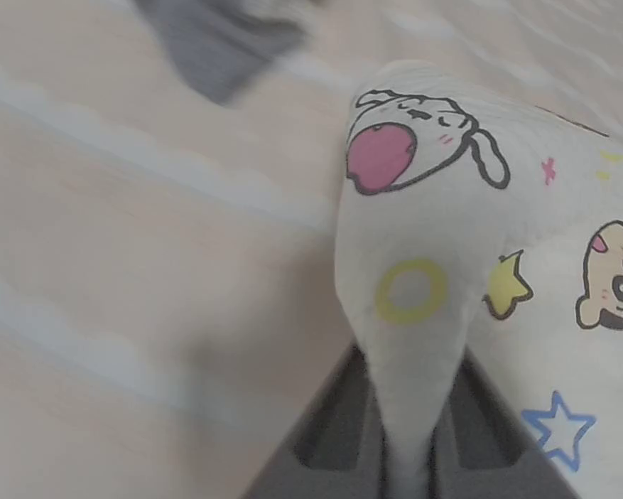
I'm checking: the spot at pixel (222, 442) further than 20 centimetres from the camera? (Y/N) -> N.
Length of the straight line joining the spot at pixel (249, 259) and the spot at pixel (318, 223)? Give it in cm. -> 3.1 centimetres.
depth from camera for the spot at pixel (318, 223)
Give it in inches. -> 6.0 inches.
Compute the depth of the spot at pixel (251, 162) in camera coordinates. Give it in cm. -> 15.7 centimetres.
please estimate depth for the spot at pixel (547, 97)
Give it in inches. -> 7.9 inches.
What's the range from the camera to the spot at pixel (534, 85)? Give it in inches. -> 7.9 inches.
